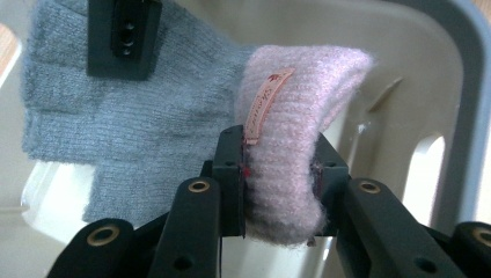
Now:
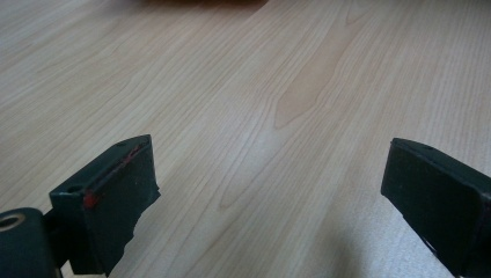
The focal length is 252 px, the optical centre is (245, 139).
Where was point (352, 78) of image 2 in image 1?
out of view
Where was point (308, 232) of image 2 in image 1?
out of view
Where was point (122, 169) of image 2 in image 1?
on the gripper
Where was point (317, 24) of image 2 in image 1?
out of view
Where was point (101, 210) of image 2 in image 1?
on the gripper
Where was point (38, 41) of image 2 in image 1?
out of view
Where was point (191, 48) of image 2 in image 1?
out of view
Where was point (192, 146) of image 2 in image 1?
out of view
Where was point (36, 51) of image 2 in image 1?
out of view
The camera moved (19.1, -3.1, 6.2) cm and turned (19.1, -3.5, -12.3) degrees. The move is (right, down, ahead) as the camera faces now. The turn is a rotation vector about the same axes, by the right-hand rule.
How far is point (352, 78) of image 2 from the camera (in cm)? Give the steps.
Same point in image 1: out of view, so can't triangulate
Depth ≈ 17.6 cm
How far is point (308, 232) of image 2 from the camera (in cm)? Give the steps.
Same point in image 1: out of view, so can't triangulate
Depth ≈ 12.0 cm
